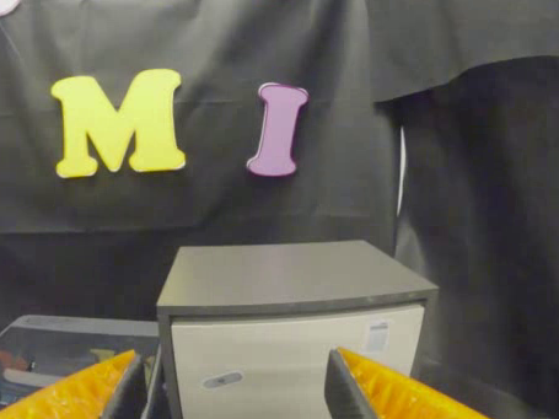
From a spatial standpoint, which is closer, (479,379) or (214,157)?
(479,379)

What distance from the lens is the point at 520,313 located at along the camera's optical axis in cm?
70.7

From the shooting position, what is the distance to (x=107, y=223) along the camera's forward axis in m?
1.034

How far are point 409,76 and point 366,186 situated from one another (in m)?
0.377

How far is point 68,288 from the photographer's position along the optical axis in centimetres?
103.4

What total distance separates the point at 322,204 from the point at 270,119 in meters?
0.314

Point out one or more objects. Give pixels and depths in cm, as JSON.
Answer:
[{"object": "boxy washing machine", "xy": [281, 392], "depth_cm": 51.8}]

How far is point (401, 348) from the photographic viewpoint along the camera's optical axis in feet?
1.746

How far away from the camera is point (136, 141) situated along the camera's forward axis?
1.019 m

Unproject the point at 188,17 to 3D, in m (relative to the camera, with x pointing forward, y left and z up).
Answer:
(1.019, 0.257, 0.651)

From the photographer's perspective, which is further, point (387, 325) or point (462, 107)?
point (462, 107)

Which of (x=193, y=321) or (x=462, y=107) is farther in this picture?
(x=462, y=107)

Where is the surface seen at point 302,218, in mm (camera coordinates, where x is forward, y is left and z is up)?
(1149, -68, -29)

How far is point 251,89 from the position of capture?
3.530ft

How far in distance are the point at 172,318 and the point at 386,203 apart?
31.70 inches

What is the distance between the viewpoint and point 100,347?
715mm

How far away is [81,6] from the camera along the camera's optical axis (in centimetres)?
92.9

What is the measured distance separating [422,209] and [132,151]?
2.670 ft
